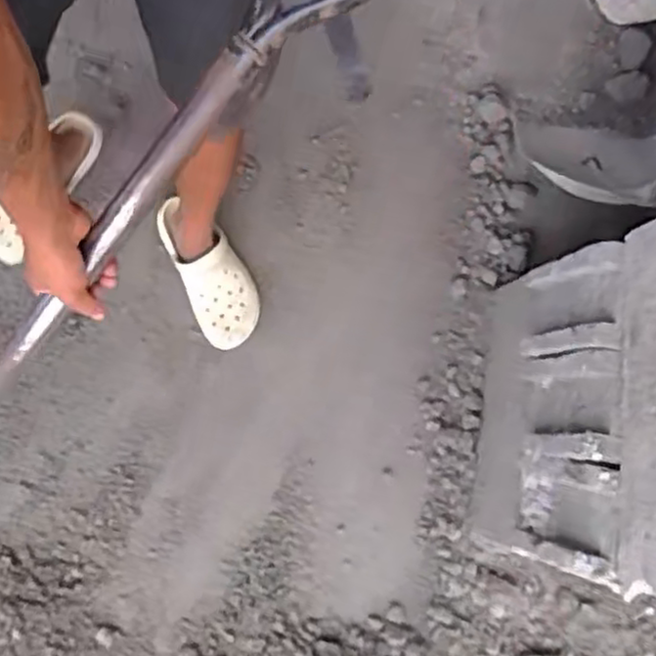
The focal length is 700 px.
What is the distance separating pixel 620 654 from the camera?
1.203m

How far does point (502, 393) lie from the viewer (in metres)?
1.165

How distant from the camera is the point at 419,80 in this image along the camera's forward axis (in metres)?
1.293

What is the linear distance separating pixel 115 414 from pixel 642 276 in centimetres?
77.6

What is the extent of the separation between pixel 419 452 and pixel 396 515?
0.109m

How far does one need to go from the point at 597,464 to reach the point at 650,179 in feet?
2.100

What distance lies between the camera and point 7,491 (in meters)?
1.080

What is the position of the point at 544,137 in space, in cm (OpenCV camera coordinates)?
(36.3, -34.1, 129.8)

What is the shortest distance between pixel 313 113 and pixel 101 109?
1.280 feet

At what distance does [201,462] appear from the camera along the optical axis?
1131mm

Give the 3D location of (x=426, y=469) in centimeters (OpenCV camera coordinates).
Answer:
(14.5, 22.6, 119.3)

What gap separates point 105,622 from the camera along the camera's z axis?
3.580 ft

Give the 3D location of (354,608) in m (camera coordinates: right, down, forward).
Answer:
(0.027, 0.441, 1.155)

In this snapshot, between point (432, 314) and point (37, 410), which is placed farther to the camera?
point (432, 314)

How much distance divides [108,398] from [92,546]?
0.237m

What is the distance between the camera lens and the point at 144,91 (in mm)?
1177

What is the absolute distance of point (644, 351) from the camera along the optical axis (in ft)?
2.593

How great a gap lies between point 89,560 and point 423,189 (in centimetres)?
84.3

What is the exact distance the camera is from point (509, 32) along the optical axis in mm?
1335
